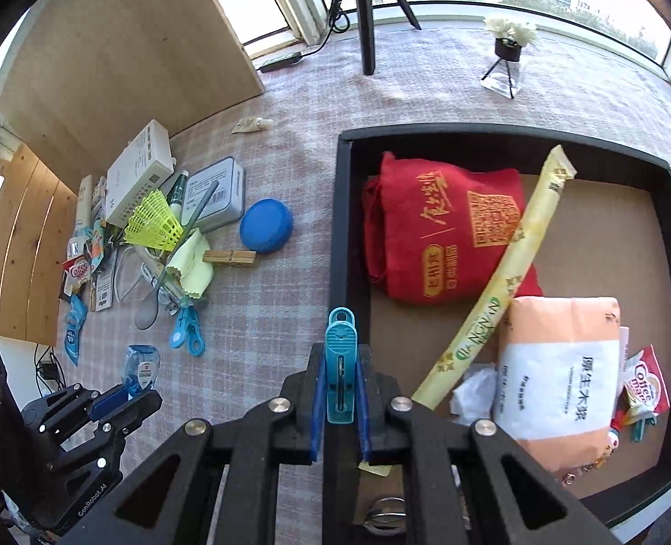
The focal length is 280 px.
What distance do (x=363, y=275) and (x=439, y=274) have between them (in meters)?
0.051

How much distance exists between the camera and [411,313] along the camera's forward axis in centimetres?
18.6

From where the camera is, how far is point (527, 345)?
0.120 metres

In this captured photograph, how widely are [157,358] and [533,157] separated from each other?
323 mm

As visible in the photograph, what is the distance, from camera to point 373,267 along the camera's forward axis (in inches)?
7.20

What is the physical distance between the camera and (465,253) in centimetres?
14.7

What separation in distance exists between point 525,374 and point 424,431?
0.093 metres

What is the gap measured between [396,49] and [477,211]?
290 mm

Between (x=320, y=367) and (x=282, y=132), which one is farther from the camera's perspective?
(x=282, y=132)

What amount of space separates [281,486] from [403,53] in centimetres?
49.2

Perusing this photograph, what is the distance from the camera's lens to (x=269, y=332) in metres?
0.217

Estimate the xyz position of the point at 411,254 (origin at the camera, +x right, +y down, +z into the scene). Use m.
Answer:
(0.046, -0.011, 0.163)

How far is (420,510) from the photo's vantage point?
3.9 centimetres

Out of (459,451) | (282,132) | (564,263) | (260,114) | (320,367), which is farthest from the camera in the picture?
(260,114)

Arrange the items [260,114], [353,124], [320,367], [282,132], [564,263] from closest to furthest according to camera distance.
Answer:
[320,367] < [564,263] < [353,124] < [282,132] < [260,114]

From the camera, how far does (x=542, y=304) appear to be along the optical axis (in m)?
0.123

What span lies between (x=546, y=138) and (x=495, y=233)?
102mm

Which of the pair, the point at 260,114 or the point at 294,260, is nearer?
the point at 294,260

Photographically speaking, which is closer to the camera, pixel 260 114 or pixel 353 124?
pixel 353 124

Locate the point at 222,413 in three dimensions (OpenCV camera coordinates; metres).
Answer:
(-0.102, 0.125, 0.210)

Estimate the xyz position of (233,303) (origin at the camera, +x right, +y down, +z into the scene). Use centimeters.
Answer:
(-9.1, 2.7, 23.4)

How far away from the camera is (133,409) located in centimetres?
12.8

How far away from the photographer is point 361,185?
19.7cm
